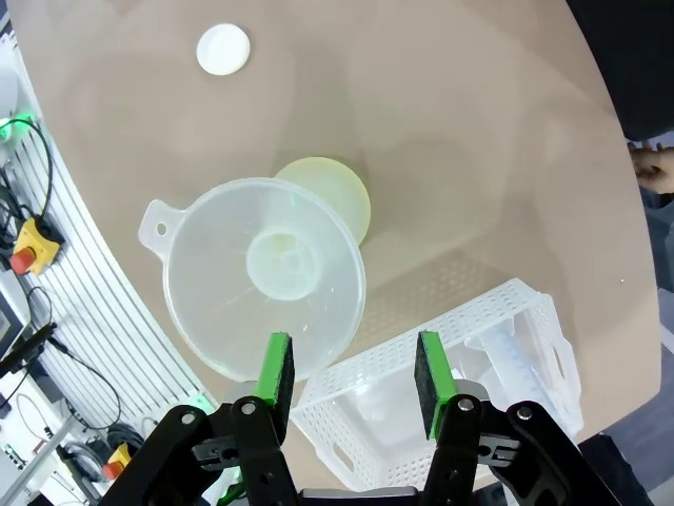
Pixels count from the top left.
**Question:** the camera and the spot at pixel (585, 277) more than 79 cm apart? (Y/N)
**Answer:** N.

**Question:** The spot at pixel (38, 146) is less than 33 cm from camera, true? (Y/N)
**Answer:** N.

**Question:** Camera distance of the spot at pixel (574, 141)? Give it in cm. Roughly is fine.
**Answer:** About 34 cm.

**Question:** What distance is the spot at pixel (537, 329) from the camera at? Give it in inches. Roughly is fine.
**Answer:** About 16 in.

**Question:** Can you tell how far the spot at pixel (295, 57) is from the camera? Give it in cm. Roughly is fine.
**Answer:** About 33 cm.

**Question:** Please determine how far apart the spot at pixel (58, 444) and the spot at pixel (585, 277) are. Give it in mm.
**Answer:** About 1045 mm.

